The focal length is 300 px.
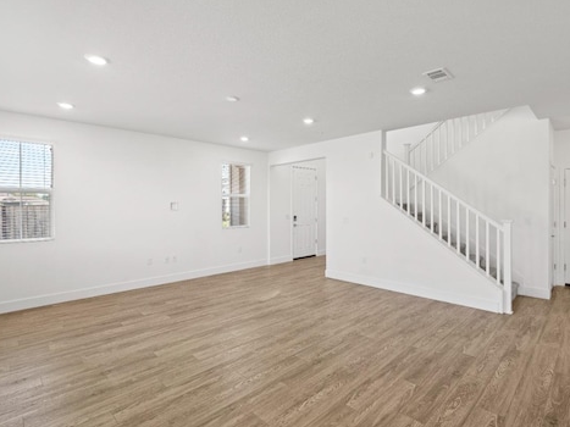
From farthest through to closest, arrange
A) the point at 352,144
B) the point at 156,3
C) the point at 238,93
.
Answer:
the point at 352,144, the point at 238,93, the point at 156,3

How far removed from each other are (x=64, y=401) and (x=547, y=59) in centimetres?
484

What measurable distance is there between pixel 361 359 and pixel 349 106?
3.04 metres

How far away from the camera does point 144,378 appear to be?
8.49ft

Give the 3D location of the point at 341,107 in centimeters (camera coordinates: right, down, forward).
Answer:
(78, -145, 402)

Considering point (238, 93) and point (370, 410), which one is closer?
point (370, 410)

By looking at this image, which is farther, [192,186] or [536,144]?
[192,186]

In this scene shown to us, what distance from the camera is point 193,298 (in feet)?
15.8

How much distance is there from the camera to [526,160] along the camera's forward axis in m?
4.54

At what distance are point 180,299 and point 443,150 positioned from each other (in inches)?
213

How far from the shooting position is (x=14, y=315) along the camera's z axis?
425cm

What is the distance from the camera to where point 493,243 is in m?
4.76

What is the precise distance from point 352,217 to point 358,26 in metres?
3.93

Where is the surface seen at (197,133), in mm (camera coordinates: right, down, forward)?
(-1597, -1481, 5586)

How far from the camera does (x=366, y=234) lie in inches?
215

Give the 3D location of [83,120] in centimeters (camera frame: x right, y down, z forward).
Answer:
(-307, -144, 474)

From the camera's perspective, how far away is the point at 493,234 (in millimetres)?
4765

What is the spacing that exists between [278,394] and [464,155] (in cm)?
504

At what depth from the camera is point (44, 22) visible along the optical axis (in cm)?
220

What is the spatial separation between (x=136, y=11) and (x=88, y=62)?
3.65 feet

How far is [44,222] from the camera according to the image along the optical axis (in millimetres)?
4655

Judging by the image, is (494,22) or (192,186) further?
(192,186)

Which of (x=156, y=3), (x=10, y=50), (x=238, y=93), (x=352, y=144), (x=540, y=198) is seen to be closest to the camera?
(x=156, y=3)
